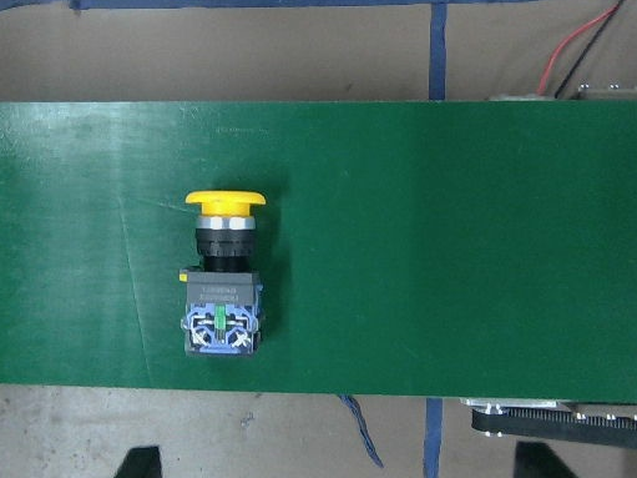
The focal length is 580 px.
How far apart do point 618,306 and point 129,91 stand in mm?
312

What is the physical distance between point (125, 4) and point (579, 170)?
0.960ft

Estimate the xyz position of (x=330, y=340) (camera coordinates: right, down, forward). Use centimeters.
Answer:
(0.6, 5.2, 29.6)

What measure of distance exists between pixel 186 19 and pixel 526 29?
215 mm

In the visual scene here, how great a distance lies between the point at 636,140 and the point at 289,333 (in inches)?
7.81

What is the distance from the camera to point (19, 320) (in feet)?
0.984

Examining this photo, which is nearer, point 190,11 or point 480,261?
point 480,261

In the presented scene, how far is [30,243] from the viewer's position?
300mm

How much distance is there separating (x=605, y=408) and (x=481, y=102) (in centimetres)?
16.3

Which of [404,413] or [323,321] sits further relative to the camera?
[404,413]

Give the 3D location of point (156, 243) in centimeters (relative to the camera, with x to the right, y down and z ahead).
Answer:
(-8.5, 0.3, 29.9)

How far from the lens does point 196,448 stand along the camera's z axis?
37.1cm

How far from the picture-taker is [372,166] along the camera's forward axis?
29.6 cm

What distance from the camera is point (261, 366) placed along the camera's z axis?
0.296m

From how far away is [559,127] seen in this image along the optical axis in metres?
0.293

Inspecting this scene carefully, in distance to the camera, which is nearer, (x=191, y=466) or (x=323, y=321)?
(x=323, y=321)

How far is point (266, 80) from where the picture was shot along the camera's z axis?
0.368 metres

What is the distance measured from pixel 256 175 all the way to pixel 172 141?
4.7 centimetres

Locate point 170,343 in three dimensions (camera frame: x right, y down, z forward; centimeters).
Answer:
(-7.7, 5.5, 29.8)

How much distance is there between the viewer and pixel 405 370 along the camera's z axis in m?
0.295

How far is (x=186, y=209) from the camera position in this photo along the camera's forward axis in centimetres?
29.9
